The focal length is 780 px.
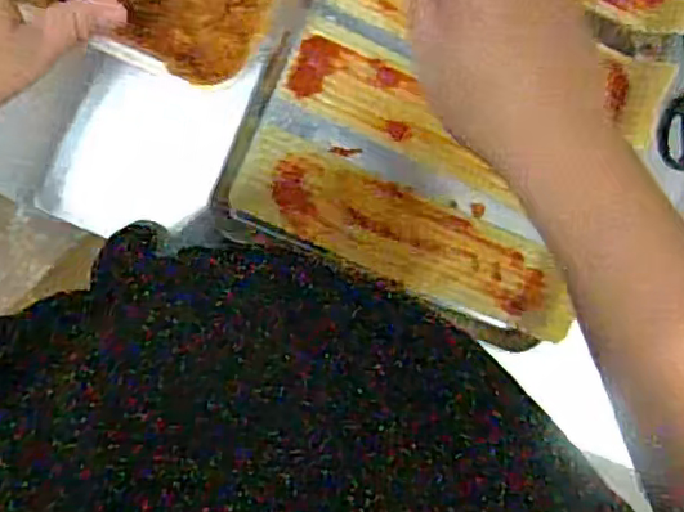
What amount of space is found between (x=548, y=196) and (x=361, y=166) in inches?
11.14

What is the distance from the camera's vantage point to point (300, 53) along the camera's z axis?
1.978 feet

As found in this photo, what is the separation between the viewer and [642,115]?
2.077 ft

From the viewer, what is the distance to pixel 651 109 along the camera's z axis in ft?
2.069

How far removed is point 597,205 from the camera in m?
0.366

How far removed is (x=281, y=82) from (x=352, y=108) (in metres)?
0.061

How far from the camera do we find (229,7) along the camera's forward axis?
0.473 metres

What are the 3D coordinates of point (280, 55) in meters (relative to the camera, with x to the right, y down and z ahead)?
(-0.048, -0.158, 0.599)

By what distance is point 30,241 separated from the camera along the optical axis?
1.251 metres

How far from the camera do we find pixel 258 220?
2.048 feet

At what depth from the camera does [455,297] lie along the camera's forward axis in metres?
0.650

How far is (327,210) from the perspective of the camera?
2.093 ft

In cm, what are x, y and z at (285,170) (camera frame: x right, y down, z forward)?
(-4.5, -7.1, 62.5)

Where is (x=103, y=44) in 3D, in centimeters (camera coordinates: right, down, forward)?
(-13.3, -11.9, 43.0)

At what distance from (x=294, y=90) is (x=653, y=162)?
30.2cm
